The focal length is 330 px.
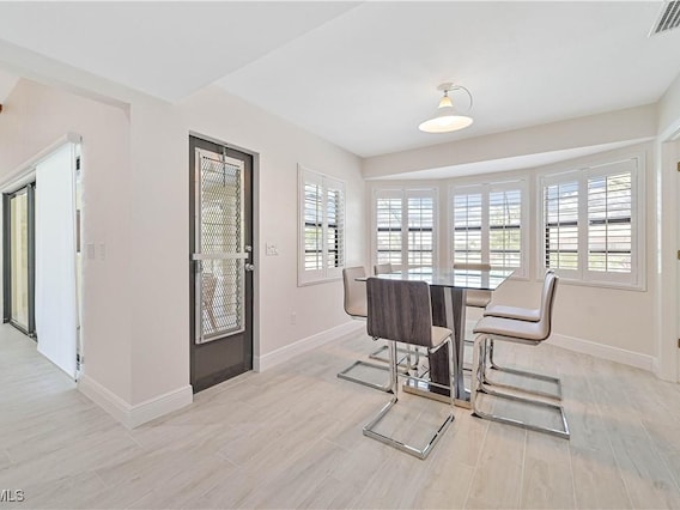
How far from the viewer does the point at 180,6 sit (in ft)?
4.57

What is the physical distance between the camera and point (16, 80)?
3936 mm

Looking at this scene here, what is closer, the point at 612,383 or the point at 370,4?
the point at 370,4

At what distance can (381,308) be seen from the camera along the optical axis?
222 cm

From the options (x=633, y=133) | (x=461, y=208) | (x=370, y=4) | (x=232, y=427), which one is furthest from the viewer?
(x=461, y=208)

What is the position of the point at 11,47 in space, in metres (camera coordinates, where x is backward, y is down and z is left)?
(-1.60, -1.07, 1.69)

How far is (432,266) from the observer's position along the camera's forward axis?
493 cm

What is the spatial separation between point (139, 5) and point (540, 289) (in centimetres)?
472

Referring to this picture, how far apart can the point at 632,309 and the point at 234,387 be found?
13.1ft

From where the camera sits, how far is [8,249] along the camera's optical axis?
4731 millimetres

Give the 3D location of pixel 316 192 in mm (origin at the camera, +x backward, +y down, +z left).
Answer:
(-3922, -758, 286)

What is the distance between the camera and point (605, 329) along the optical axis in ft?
12.0

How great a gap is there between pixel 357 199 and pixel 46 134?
363 centimetres

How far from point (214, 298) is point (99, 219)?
3.46 feet

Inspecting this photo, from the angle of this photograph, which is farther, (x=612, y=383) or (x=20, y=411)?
(x=612, y=383)

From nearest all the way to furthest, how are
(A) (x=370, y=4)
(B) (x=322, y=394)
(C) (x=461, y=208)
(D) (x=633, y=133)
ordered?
(A) (x=370, y=4) < (B) (x=322, y=394) < (D) (x=633, y=133) < (C) (x=461, y=208)

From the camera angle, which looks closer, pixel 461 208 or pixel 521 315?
pixel 521 315

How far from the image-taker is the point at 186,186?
244 centimetres

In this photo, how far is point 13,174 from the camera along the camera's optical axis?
3938 mm

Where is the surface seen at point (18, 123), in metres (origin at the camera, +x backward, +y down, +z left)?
(-3.88, -1.64, 4.01)

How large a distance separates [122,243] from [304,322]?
6.72 ft

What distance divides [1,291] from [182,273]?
459cm

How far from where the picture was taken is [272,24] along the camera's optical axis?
152 centimetres
